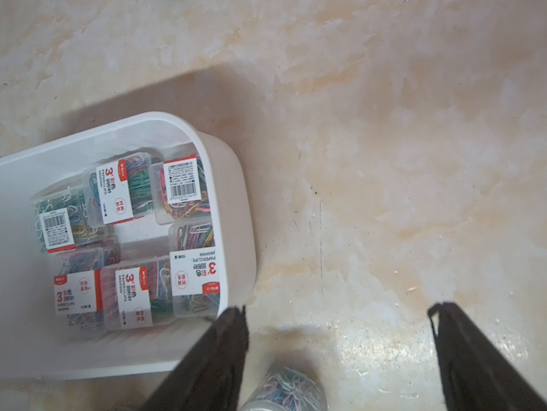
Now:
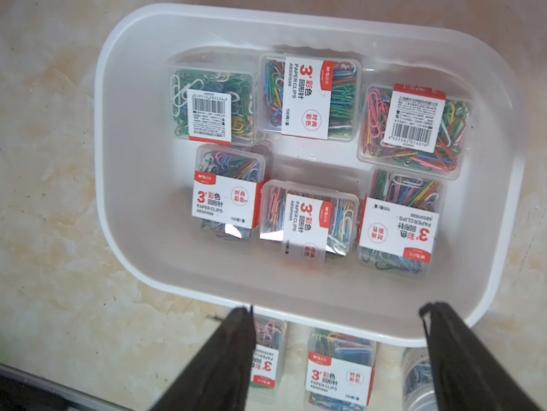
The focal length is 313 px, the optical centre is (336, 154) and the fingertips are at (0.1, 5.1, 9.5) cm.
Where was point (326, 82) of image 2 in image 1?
[122, 174]
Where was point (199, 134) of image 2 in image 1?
[53, 246]
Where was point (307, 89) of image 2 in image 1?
[112, 184]
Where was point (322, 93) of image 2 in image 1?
[122, 183]
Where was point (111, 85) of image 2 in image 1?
out of view
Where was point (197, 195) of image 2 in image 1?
[57, 296]
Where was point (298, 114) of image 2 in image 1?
[111, 205]
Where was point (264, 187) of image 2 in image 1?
[101, 271]
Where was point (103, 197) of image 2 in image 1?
out of view
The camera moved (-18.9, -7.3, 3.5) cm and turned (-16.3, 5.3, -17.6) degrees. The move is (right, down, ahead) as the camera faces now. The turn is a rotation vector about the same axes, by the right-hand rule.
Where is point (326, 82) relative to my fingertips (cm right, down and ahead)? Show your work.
In image 1: (122, 174)
Lens distortion: small
Without the rotation = (122, 174) rotated by (16.3, -5.3, 17.6) degrees = (82, 3)
Disparity in x = 82 - 326 = -244 px
Pixels from centre = 82 - 336 = -254 px
Depth = (focal length * move right - pixels from centre * move ahead) / disparity = (313 * (-18.9) - (-254) * 3.5) / (-244) = (-5915.7 - (-889)) / (-244) = -5026.7 / (-244) = 20.6 cm
Right of the camera ≈ -0.7 cm
Down from the camera ≈ -4.4 cm
From the fingertips = (right, down, depth) - fingertips = (-0.7, -4.4, 20.6) - (0.1, 5.1, 9.5) = (-0.8, -9.5, 11.1) cm
Between the fingers? no
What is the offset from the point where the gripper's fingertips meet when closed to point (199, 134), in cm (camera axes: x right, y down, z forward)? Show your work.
In image 1: (53, 246)
Lens distortion: small
Without the rotation = (53, 246) rotated by (16.3, -5.3, 17.6) degrees = (-6, 58)
Disparity in x = -6 - 199 = -205 px
Pixels from centre = -6 - 336 = -342 px
Depth = (focal length * move right - pixels from centre * move ahead) / disparity = (313 * (-18.9) - (-342) * 3.5) / (-205) = (-5915.7 - (-1197)) / (-205) = -4718.7 / (-205) = 23.0 cm
Right of the camera ≈ -10.1 cm
Down from the camera ≈ -1.3 cm
From the fingertips = (right, down, depth) - fingertips = (-10.1, -1.3, 23.0) - (0.1, 5.1, 9.5) = (-10.2, -6.4, 13.5) cm
Between the fingers? no
